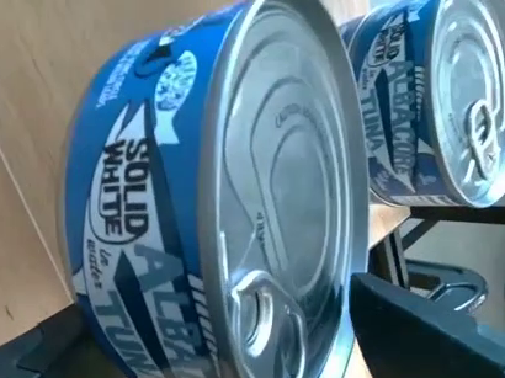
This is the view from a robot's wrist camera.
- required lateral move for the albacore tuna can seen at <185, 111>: left
